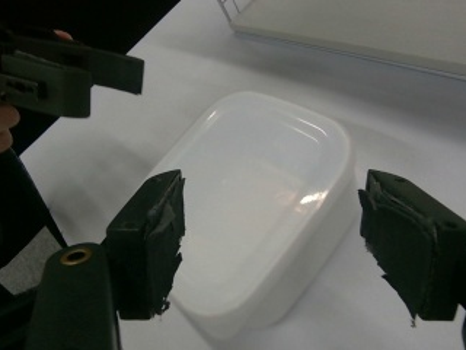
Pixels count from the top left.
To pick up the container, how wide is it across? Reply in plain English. I'd estimate 4.8 inches.
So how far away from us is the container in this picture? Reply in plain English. 6.8 inches, roughly.
